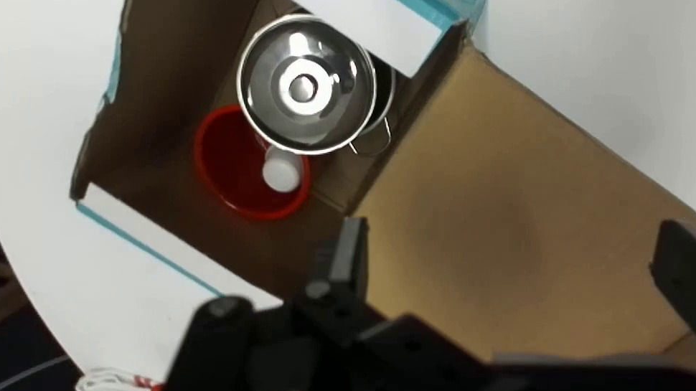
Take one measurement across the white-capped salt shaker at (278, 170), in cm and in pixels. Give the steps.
Physical span ≈ 3.2 cm
Endpoints: (263, 165), (302, 178)
Span in the image = √((302 − 263)² + (178 − 165)²) = 41 px
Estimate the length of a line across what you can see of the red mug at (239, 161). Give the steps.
Physical span ≈ 9.4 cm
Endpoints: (197, 130), (300, 206)
Span in the image = √((300 − 197)² + (206 − 130)²) = 128 px
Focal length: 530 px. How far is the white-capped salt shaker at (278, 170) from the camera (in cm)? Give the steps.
Distance from the camera = focal length × physical span / span in the image = 530 × 3.2 / 41 = 41.4 cm
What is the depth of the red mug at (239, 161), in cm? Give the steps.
Distance from the camera = focal length × physical span / span in the image = 530 × 9.4 / 128 = 38.9 cm
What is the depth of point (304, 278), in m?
0.364
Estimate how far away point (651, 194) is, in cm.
22.3
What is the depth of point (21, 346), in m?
0.811
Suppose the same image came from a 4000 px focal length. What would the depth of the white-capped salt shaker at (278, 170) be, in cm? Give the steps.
Distance from the camera = focal length × physical span / span in the image = 4000 × 3.2 / 41 = 312.2 cm
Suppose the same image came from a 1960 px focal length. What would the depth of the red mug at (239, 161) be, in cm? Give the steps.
Distance from the camera = focal length × physical span / span in the image = 1960 × 9.4 / 128 = 143.9 cm
